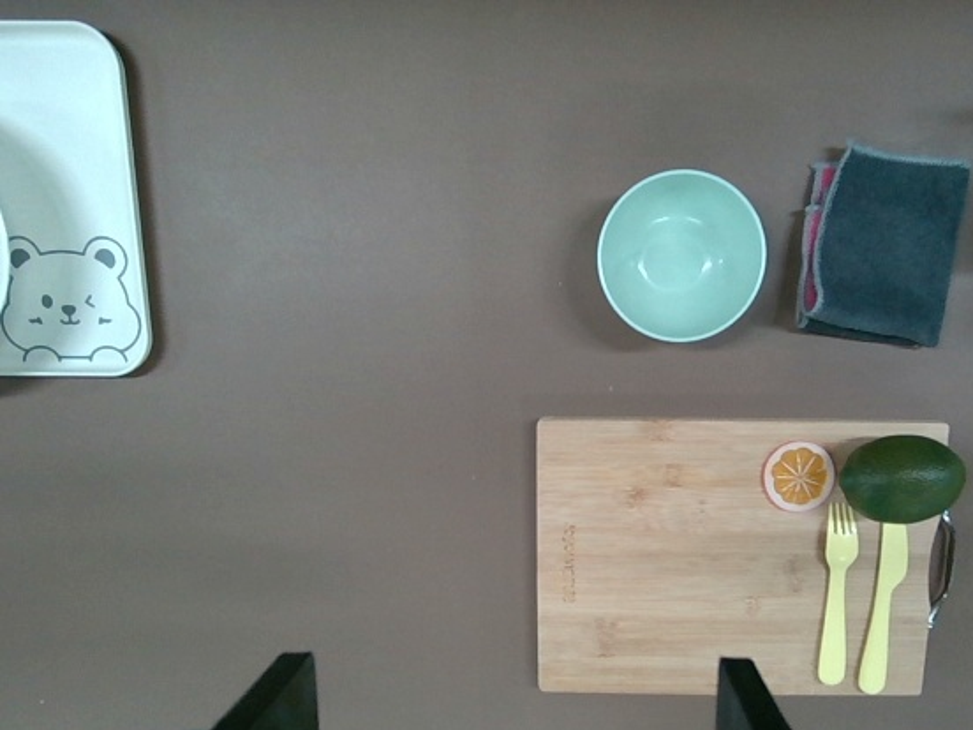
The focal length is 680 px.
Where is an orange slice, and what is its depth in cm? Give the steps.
Position in the image: (801, 468)
Endpoints: (764, 476), (834, 476)
Span in pixels = 834 - 764 = 70 px
True span ≈ 5.6 cm
Distance from the camera = focal length · true span / span in pixels = 680 · 5.6 / 70 = 54.4 cm
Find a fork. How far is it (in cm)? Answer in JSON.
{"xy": [839, 521], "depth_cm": 54.9}
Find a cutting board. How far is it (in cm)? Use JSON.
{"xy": [672, 568], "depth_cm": 56.8}
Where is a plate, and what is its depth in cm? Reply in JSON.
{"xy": [76, 291], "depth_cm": 55.3}
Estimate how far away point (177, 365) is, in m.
0.565
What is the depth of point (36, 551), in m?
0.594
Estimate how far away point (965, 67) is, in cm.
51.0
